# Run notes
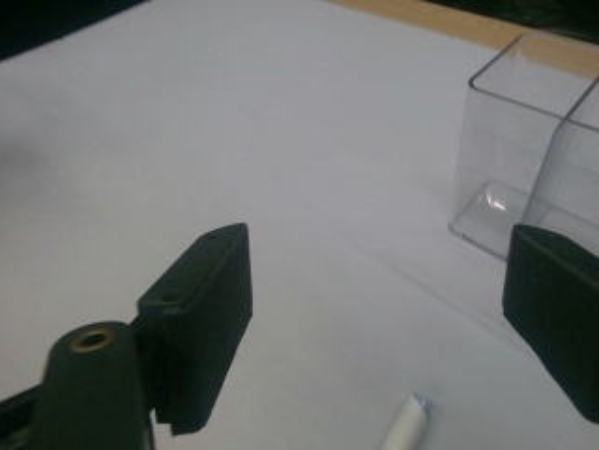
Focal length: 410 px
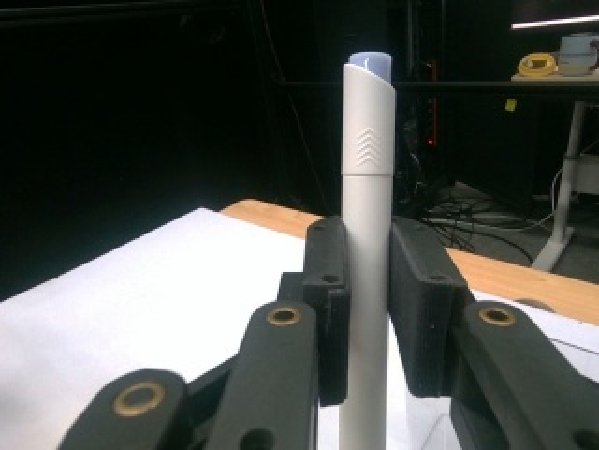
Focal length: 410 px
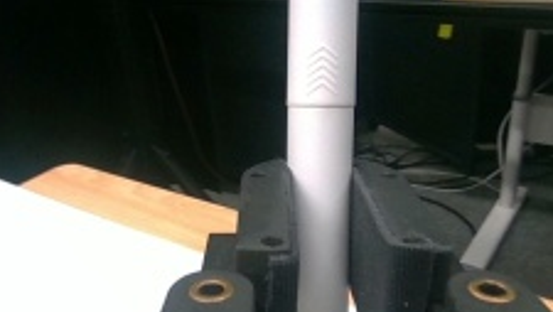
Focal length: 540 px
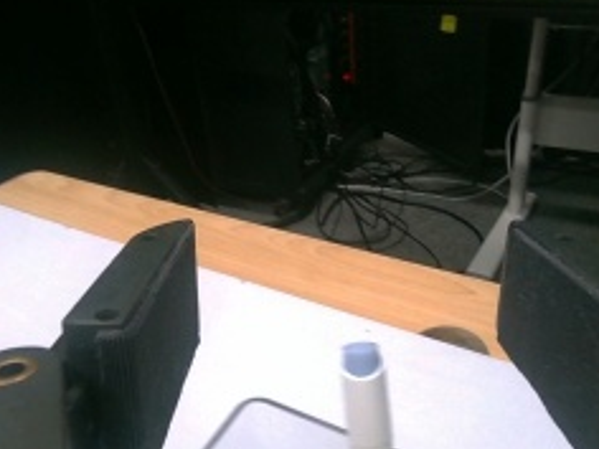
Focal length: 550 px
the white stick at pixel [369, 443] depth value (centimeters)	15.5
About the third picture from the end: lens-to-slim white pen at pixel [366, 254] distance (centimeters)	9.6
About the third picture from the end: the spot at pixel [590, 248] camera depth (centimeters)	172.4
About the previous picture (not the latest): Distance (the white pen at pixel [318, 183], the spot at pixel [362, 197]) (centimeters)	1.0
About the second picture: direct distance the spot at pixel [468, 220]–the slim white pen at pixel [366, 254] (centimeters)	211.3
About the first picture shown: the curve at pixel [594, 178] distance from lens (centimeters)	15.7
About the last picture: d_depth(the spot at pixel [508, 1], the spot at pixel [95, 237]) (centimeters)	48.4
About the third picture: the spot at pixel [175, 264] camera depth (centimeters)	46.7
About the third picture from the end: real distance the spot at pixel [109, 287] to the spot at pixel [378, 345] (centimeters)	51.7
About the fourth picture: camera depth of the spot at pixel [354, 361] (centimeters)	15.6
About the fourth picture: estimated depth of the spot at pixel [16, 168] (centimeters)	126.2
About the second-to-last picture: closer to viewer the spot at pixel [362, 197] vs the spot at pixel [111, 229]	spot at pixel [362, 197]
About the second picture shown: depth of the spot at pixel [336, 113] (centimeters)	152.5
